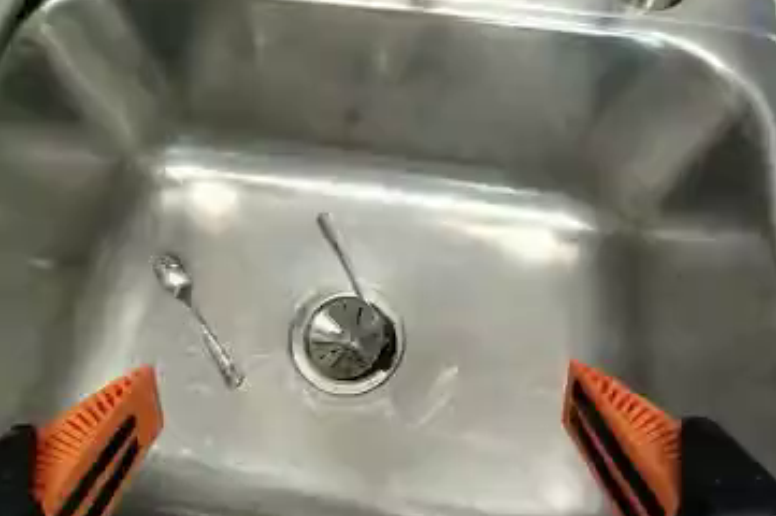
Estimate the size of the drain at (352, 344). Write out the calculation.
Real span: about 11.1 cm
Edges: (291, 344), (403, 344)
Apparent span = 403 - 291 = 112 px
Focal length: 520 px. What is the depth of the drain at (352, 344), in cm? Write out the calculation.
Distance from the camera = focal length * real span / apparent span = 520 * 11.1 / 112 = 51.5 cm
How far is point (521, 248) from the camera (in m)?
0.526
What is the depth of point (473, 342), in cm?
50.3
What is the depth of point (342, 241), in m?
0.538
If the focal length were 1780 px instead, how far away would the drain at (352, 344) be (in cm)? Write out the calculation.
Distance from the camera = focal length * real span / apparent span = 1780 * 11.1 / 112 = 176.4 cm
